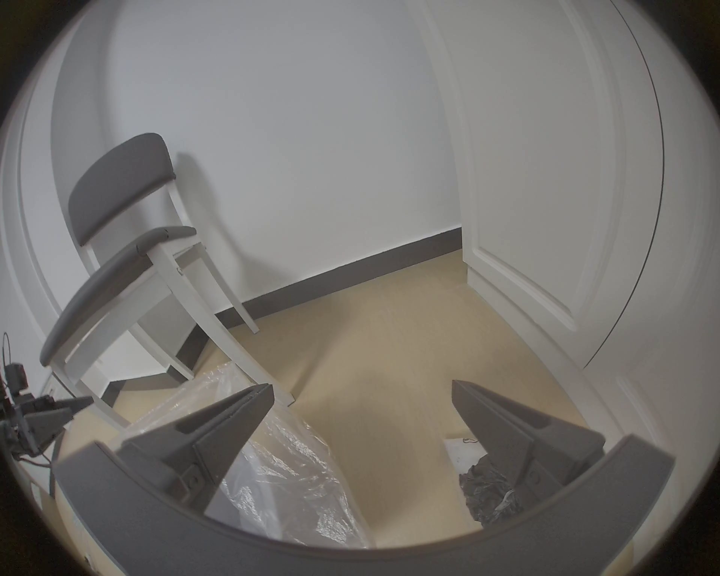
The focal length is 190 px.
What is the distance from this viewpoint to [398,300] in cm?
59.9

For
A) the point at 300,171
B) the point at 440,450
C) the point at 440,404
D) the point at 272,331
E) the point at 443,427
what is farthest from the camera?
the point at 272,331

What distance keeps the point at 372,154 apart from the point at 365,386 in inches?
24.73

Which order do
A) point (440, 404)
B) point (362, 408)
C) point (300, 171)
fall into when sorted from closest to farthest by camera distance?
1. point (440, 404)
2. point (362, 408)
3. point (300, 171)

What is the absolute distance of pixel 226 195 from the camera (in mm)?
501

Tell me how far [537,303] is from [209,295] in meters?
1.006

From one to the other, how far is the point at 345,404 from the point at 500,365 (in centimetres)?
33.3

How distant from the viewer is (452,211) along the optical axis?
64.1 centimetres

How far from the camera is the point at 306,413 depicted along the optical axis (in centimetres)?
37.6

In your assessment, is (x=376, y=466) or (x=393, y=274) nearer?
(x=376, y=466)

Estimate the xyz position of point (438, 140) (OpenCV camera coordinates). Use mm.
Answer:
(251, -476, 505)

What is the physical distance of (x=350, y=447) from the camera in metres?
0.297

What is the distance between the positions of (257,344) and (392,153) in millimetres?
766

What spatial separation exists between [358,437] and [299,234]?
22.97 inches

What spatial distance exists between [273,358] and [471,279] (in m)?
0.639

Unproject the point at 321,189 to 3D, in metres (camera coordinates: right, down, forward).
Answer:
(-0.119, -0.304, 0.548)

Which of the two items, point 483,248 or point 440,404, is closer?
point 440,404

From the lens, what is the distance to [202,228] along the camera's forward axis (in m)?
0.535

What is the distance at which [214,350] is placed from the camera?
657mm

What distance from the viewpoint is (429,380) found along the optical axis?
366 mm

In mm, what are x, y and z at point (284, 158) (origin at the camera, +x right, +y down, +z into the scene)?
(-225, -382, 483)

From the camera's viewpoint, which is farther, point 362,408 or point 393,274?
point 393,274

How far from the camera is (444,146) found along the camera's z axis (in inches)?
20.33
